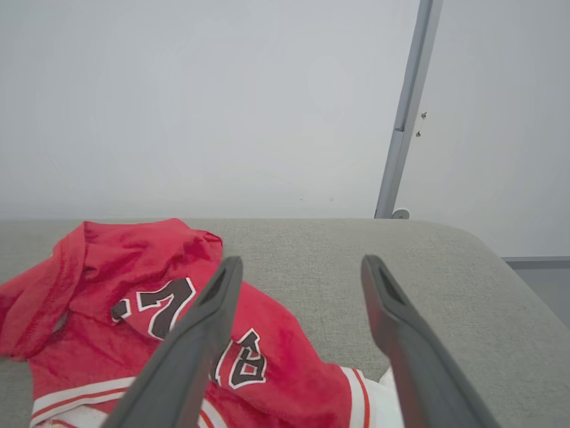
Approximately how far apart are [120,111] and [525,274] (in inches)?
46.53

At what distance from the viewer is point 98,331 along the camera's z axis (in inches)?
9.22

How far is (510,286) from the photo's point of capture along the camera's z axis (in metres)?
0.35

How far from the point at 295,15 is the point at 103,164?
0.42m

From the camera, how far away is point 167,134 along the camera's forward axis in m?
0.55

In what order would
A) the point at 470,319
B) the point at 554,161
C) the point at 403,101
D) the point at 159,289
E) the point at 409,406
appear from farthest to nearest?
the point at 554,161 > the point at 403,101 > the point at 470,319 > the point at 159,289 > the point at 409,406

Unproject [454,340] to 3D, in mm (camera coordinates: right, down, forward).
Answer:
(163, 121, 266)

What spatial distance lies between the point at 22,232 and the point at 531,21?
0.94 m

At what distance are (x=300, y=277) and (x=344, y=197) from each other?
35.2 centimetres

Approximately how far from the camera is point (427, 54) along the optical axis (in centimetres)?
55.9

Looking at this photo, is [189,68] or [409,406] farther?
[189,68]

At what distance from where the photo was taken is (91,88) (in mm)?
498

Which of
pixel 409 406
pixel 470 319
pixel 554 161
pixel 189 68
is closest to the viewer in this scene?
pixel 409 406

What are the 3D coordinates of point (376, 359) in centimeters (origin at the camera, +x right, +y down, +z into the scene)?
(7.9, 12.5, 24.2)

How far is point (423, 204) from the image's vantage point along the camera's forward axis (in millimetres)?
735

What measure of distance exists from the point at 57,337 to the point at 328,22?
55.4 cm

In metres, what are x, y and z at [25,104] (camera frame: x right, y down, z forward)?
(-0.424, -0.178, 0.495)

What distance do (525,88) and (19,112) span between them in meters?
0.97

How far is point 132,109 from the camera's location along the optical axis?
0.52m

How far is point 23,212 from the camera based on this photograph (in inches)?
22.59

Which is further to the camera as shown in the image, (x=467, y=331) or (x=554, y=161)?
(x=554, y=161)

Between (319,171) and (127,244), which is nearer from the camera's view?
(127,244)

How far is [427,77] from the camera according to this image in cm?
58.8
